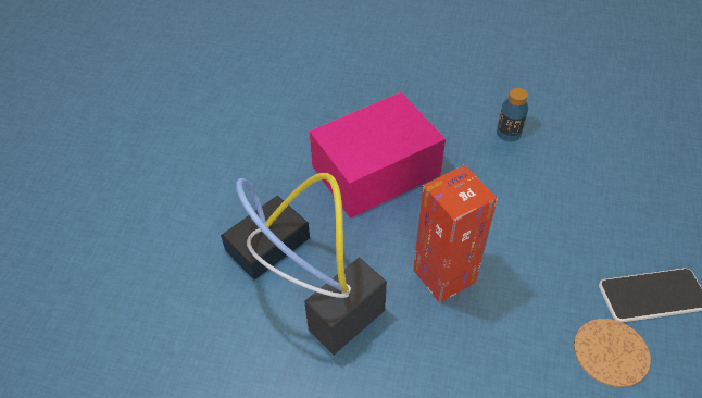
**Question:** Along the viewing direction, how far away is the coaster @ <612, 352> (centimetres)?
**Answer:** 92.8 cm

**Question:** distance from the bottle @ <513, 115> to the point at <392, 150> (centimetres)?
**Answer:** 23.6 cm

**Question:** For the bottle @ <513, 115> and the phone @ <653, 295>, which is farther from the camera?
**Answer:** the bottle

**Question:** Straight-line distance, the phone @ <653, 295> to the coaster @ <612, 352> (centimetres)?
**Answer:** 11.9 cm

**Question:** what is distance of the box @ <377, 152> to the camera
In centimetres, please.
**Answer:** 104.8 cm

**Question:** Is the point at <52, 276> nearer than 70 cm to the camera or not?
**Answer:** no

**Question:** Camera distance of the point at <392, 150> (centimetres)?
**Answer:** 105.0 cm

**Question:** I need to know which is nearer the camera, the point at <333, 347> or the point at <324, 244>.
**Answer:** the point at <333, 347>

